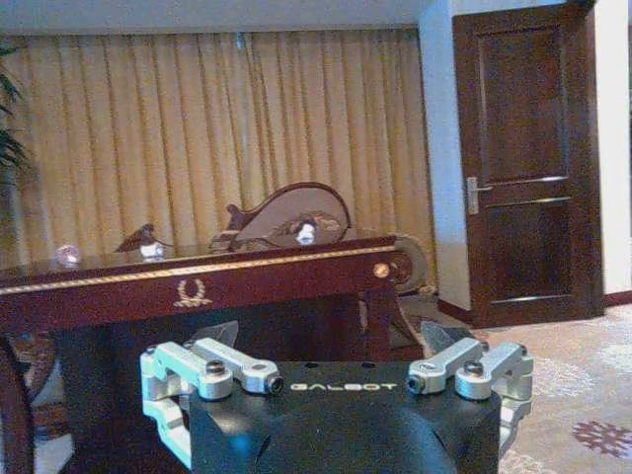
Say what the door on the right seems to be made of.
Dark brown wood.
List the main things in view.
There is a dark red table with small objects on it, a chair, long curtains, a door, a patterned carpet, part of a plant and a robot gripper.
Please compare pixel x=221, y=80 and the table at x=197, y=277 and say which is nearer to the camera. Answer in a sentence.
It's the table at x=197, y=277.
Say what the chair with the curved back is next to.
The chair is next to the table, on its far side.
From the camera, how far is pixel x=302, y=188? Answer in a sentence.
That's 2.68 m.
